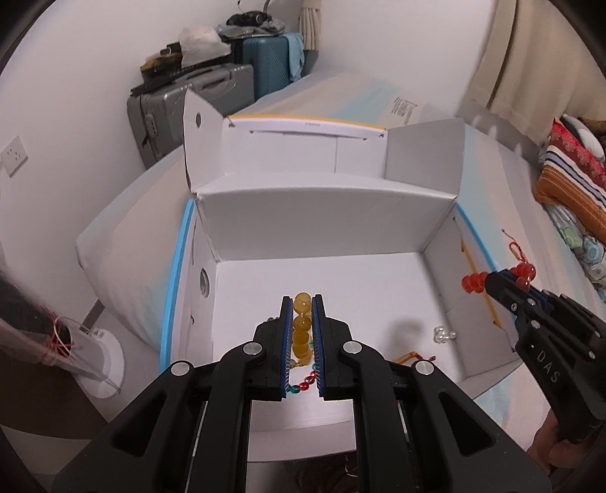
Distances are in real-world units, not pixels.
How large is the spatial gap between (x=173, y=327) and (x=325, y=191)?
7.57 inches

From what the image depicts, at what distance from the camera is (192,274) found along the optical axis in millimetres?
203

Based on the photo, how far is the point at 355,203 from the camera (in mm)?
257

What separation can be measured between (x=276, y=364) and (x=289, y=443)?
20.4cm

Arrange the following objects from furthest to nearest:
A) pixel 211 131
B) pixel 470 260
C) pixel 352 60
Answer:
pixel 352 60, pixel 211 131, pixel 470 260

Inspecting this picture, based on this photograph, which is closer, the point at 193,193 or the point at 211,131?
the point at 193,193

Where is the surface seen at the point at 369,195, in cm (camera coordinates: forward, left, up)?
(24.9, -7.7, 6.1)

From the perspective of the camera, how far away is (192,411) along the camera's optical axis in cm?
5.3

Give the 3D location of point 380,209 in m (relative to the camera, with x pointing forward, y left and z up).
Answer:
(0.268, -0.095, 0.048)

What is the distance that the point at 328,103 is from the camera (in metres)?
0.735

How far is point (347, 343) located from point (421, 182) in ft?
1.182

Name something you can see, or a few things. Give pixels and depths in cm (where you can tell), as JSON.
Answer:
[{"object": "yellow bead bracelet", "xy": [303, 326]}, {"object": "open white box", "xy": [325, 212], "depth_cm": 26.3}]

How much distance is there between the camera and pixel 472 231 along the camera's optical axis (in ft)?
0.773

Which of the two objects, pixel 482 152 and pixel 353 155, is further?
pixel 482 152

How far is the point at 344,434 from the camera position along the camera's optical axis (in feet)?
0.630

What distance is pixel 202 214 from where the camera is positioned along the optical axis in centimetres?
23.7

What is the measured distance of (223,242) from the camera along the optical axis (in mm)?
280

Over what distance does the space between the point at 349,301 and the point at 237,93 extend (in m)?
0.810
